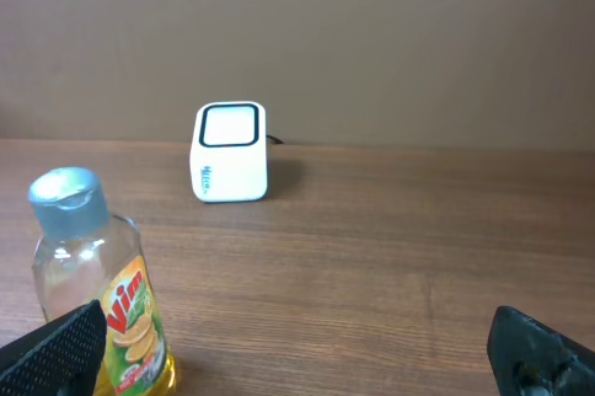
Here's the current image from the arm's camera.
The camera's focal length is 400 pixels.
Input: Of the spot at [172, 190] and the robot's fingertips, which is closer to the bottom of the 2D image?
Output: the robot's fingertips
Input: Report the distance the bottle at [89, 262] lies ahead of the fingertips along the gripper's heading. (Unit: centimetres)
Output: 9.0 centimetres
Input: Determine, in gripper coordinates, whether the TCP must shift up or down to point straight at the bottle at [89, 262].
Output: down
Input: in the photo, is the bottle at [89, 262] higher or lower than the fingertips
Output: higher
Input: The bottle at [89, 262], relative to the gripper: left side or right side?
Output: left
